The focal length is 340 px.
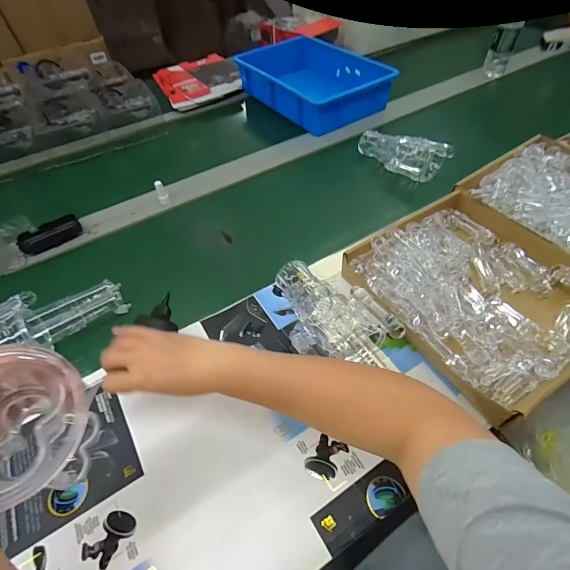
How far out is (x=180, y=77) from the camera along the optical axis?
44.23 inches

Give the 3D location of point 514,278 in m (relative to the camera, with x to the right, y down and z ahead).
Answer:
(0.358, -0.010, 0.536)

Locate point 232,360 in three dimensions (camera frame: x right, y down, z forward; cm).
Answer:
(-5.7, 8.2, 37.7)

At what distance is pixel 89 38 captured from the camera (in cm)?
149.6

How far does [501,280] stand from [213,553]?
539mm

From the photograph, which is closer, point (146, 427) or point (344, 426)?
point (344, 426)

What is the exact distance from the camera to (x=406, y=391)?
0.319m

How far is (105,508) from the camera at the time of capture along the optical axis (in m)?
0.380

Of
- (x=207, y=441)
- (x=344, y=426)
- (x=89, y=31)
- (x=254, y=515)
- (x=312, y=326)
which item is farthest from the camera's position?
(x=89, y=31)

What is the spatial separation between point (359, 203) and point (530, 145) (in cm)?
35.7

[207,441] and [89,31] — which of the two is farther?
[89,31]

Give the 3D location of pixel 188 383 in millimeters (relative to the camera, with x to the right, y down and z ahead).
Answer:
(-105, 106, 373)

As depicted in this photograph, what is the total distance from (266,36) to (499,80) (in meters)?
0.788

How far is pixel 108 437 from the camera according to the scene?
426 millimetres

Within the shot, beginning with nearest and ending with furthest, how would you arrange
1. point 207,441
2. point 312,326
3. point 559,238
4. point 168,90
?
point 207,441 < point 312,326 < point 559,238 < point 168,90

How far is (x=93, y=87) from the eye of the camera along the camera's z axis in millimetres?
916

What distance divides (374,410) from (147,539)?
275 millimetres

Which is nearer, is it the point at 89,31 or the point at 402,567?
the point at 402,567

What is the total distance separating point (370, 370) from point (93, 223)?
61.4 centimetres

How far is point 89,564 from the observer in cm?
34.9

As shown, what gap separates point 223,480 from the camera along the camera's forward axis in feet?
1.282

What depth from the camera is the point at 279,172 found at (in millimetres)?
727

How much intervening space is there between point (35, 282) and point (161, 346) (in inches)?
16.45
